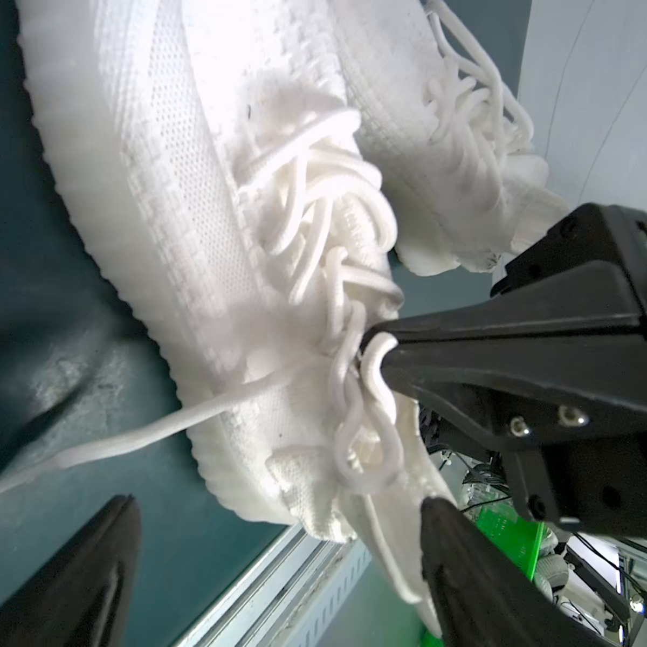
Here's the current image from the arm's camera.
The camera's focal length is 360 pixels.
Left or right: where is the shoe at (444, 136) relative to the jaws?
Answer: right
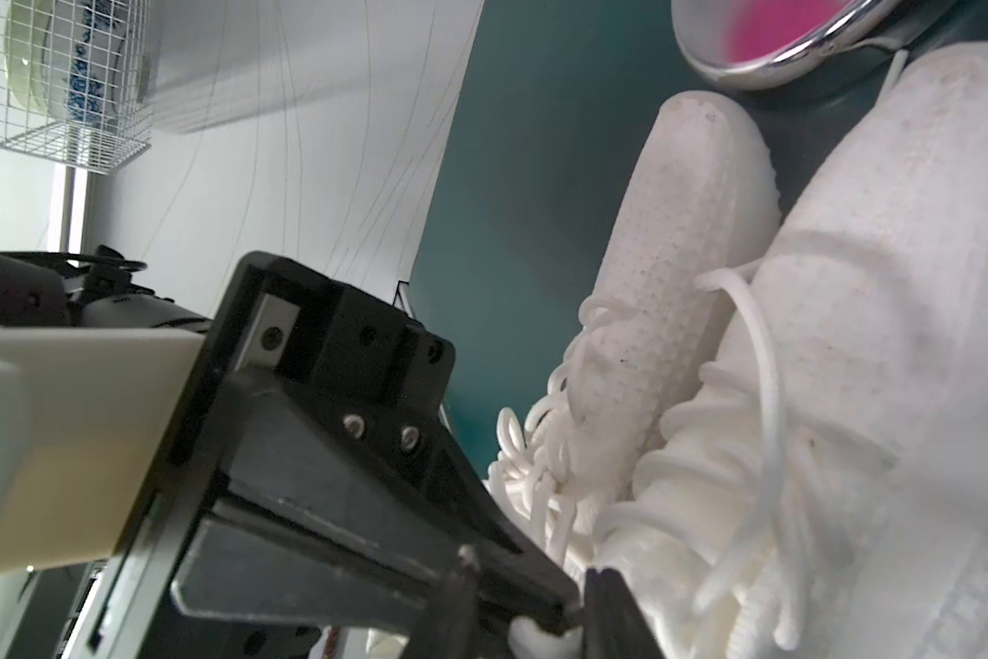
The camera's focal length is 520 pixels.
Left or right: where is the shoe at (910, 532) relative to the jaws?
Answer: right
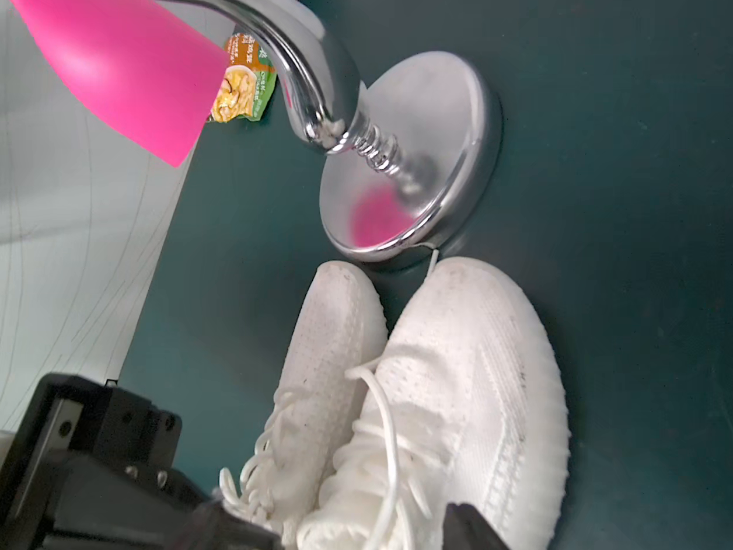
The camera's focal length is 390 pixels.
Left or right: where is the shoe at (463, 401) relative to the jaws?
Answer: right
